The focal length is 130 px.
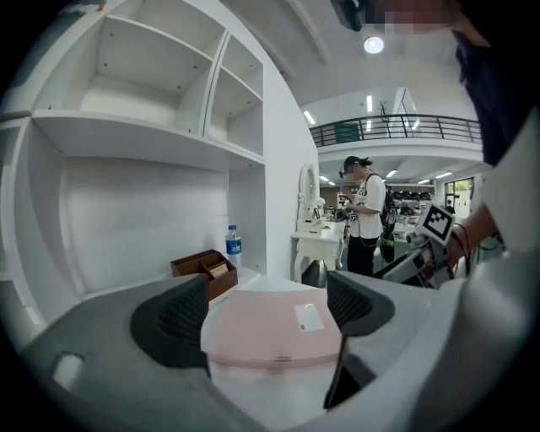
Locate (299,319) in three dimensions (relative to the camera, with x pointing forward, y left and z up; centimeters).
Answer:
(28.7, -7.7, -29.1)

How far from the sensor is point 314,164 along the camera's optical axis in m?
2.076

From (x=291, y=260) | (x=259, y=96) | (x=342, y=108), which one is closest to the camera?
(x=259, y=96)

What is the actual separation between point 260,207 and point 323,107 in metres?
5.422

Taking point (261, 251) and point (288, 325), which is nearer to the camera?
point (288, 325)

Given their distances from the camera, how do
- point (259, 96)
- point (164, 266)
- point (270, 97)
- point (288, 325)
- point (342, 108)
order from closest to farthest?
point (288, 325), point (164, 266), point (259, 96), point (270, 97), point (342, 108)

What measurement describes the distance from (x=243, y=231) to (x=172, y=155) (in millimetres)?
442

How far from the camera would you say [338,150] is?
3.636 metres

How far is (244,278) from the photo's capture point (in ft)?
1.678

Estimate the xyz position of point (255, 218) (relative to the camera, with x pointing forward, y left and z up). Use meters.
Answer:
(0.576, 0.072, -0.020)

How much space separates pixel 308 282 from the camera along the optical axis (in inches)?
63.04

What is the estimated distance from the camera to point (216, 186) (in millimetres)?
613

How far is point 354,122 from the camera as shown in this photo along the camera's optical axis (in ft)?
11.097

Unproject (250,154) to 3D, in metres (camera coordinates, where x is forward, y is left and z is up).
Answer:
(0.440, 0.076, 0.216)

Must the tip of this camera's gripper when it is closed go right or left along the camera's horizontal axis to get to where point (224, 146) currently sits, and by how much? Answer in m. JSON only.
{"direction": "left", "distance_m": 0.147}

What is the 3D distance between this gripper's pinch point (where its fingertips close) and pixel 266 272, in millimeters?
513

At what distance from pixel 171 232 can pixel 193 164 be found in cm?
29.4

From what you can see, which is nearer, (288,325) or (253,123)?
(288,325)

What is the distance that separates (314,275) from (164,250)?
1.912 m

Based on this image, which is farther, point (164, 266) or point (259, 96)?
point (259, 96)

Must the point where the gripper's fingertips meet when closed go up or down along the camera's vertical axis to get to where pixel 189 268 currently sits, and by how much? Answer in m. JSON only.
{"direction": "down", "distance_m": 0.149}

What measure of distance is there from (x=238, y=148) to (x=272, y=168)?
60.5 cm

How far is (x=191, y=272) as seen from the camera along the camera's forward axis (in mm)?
403

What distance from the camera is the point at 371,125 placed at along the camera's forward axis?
3108 millimetres

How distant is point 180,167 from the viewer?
457mm

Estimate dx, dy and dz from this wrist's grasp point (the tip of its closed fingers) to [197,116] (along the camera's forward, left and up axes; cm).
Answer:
(16.5, 21.5, 32.7)

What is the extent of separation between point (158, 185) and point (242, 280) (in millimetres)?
515
